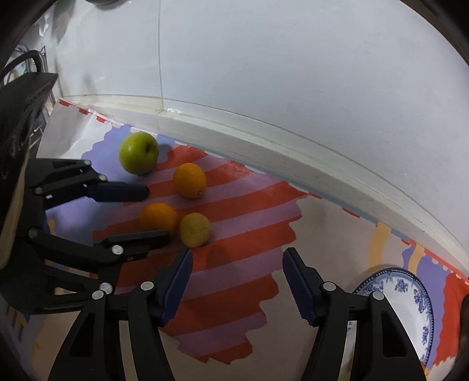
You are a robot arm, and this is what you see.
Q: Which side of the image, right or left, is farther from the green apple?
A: Right.
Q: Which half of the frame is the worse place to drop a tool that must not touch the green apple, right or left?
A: Left.
